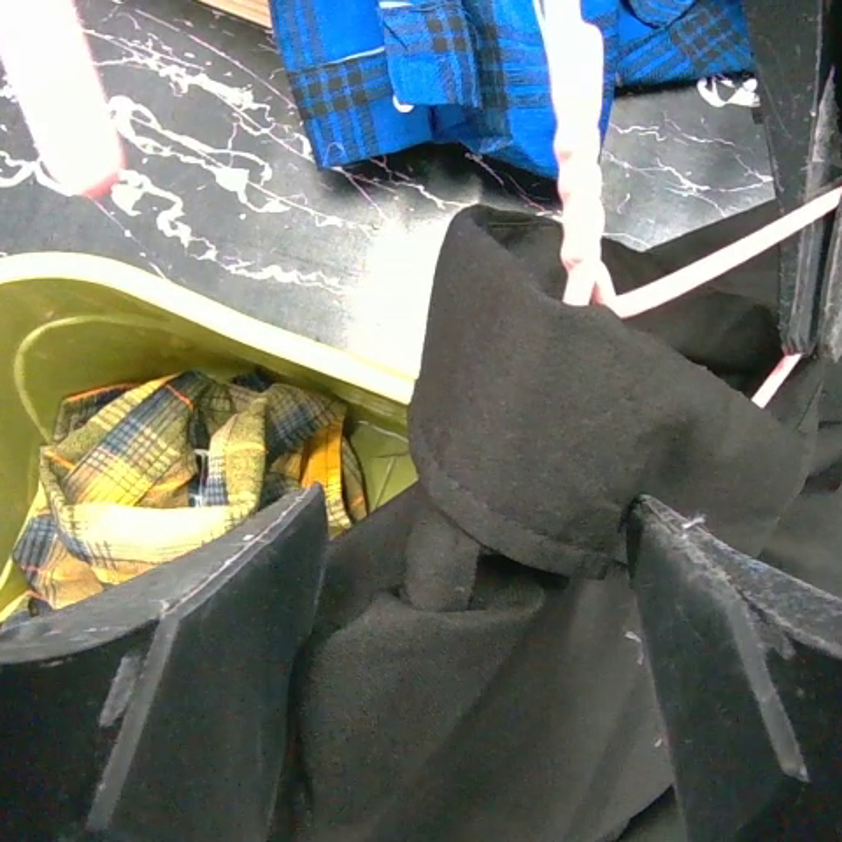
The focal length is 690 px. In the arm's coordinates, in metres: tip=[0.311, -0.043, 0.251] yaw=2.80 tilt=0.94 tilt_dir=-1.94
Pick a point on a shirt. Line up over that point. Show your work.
Shirt: at (428, 53)
Where the gripper would land: (475, 513)
Error right in the image ≈ -0.019 m
Error up in the image ≈ 0.201 m
Image right, in the arm's axes = (cos(yaw), sin(yaw)) = (cos(2.80), sin(2.80)) = (-0.942, 0.335)
Image up, in the arm's axes = (-sin(yaw), cos(yaw)) = (-0.335, -0.942)
Move = error right · image right + error up · image up = -0.019 · (-0.942, 0.335) + 0.201 · (-0.335, -0.942) = (-0.049, -0.196) m
New position = tip + move = (0.311, -0.043) + (-0.049, -0.196) = (0.262, -0.239) m
Distance to move = √((-0.049)² + (-0.196)²) = 0.202 m
Lined up before the move (within 0.02 m)? 0.202 ≥ 0.02, so no
